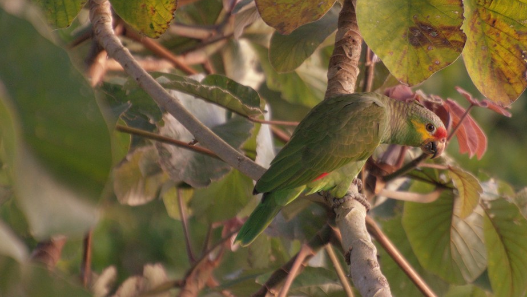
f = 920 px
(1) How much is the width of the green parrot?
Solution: My estimate is 0.12m.
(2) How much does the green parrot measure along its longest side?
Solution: It measures roughly 0.35m.
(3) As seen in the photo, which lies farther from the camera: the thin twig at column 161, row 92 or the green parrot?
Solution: The green parrot.
